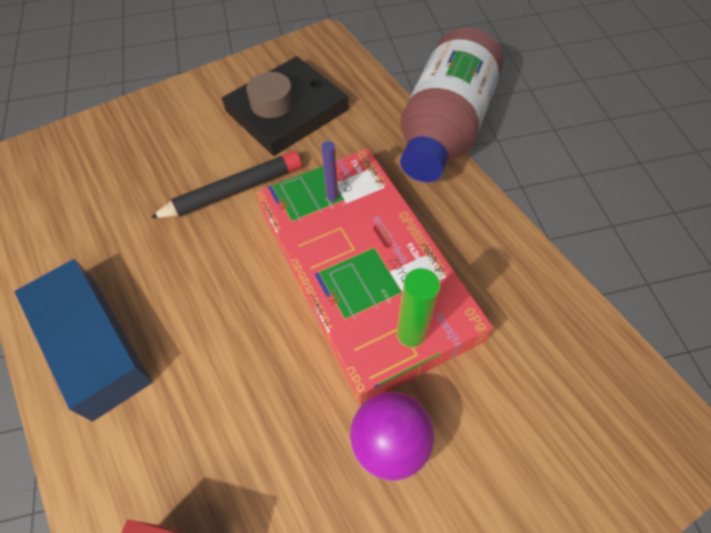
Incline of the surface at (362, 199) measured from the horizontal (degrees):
0
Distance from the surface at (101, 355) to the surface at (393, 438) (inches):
6
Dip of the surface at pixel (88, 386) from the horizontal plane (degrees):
0
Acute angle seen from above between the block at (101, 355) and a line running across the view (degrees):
53
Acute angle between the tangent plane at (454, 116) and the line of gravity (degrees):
49
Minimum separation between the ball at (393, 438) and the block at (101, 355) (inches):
5
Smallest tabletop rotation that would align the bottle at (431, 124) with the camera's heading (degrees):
23
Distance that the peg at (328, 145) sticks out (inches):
2
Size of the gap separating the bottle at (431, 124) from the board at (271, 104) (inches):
2
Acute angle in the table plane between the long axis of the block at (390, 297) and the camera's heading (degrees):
25
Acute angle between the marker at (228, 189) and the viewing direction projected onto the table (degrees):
64
